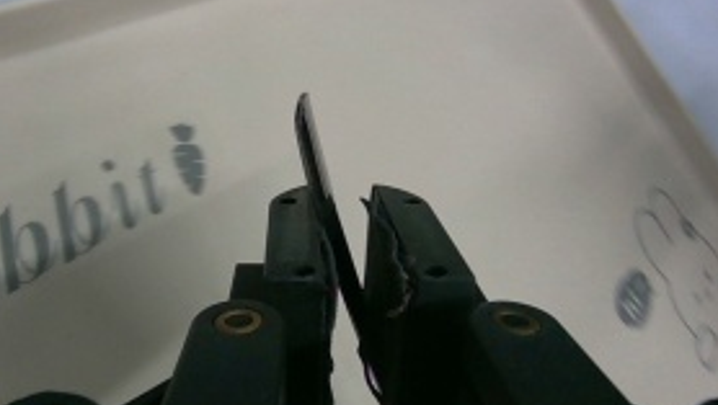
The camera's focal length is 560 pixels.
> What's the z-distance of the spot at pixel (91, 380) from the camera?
114 mm.
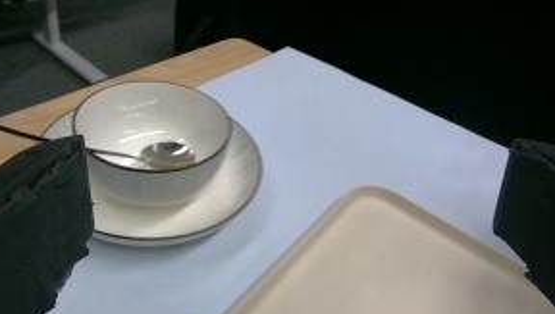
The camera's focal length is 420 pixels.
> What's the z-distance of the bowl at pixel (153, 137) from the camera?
347 mm.
